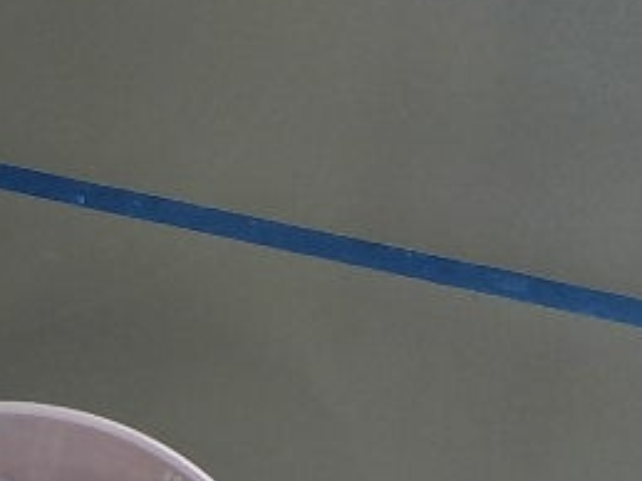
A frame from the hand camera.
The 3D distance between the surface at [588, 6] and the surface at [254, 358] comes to 185 millimeters.
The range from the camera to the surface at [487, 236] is 421 millimeters.
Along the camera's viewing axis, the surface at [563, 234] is 417 millimeters out.
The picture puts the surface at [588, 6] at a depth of 436 millimeters.
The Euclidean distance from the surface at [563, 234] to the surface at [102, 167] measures 178 millimeters.
